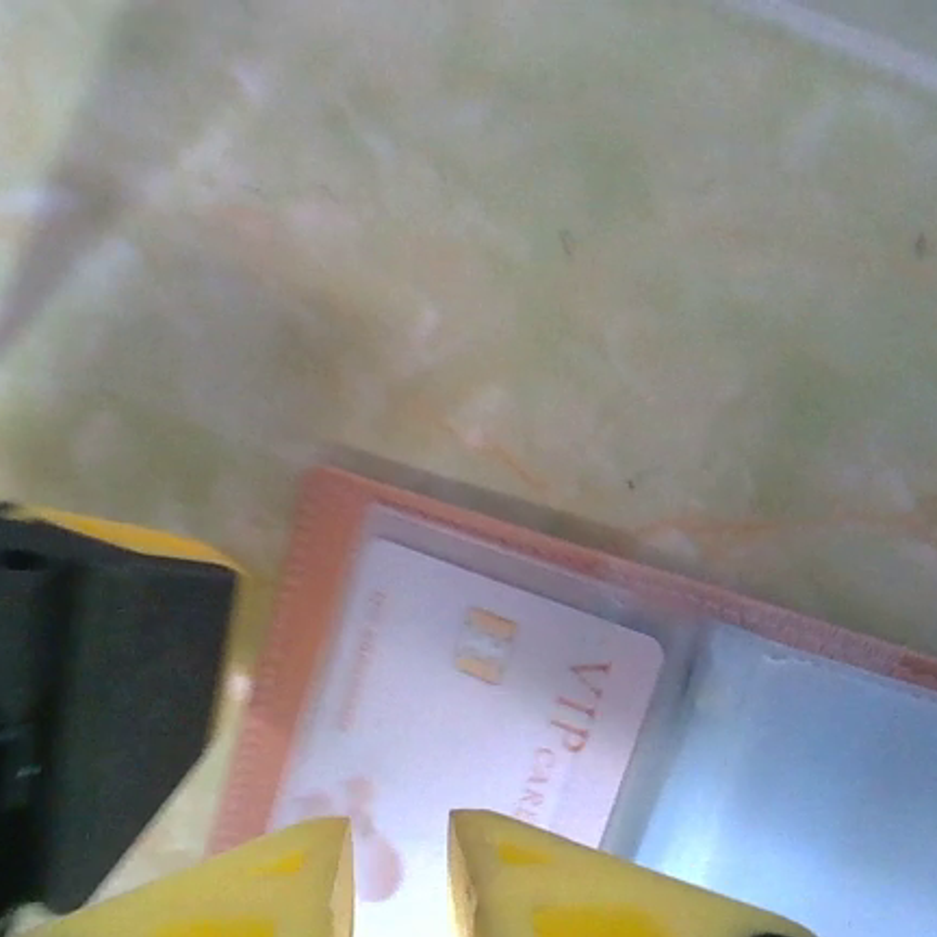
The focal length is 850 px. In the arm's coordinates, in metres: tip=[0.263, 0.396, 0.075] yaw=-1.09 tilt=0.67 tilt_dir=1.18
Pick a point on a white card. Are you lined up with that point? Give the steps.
White card: pixel (476, 695)
Where the gripper would land, going straight down: (537, 761)
Error right in the picture ≈ -0.011 m
Error up in the picture ≈ 0.010 m
Picture right, in the arm's axes = (cos(yaw), sin(yaw)) = (cos(-1.09), sin(-1.09)) = (0.462, -0.887)
Picture up, in the arm's axes = (-sin(yaw), cos(yaw)) = (0.887, 0.462)
Move = error right * picture right + error up * picture up = -0.011 * (0.462, -0.887) + 0.010 * (0.887, 0.462) = (0.004, 0.014) m
Goal = tip + move = (0.263, 0.396) + (0.004, 0.014) = (0.267, 0.410) m
Length of the move = sqrt(0.004^2 + 0.014^2) = 0.015 m
Lined up (within 0.02 m)? 0.015 < 0.02, so yes
